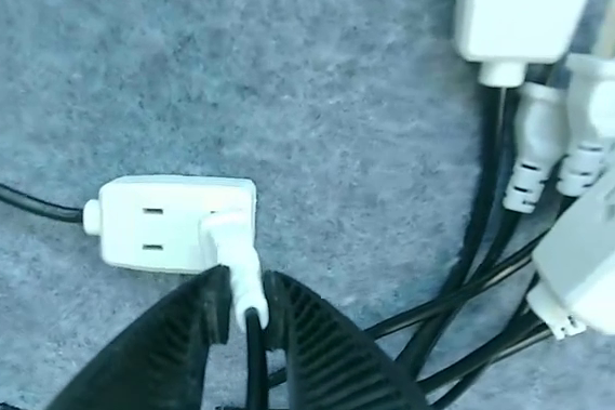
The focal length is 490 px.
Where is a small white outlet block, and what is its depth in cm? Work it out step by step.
Position in the image: (145, 219)
Opposite edges: (166, 272), (171, 176)
Span in pixels = √((171 - 166)² + (272 - 176)²) = 96 px
Physical span ≈ 2.9 cm
Depth = focal length · physical span / span in pixels = 490 · 2.9 / 96 = 14.8 cm
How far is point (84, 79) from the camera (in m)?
0.141
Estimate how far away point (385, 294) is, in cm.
15.9
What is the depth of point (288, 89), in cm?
13.8
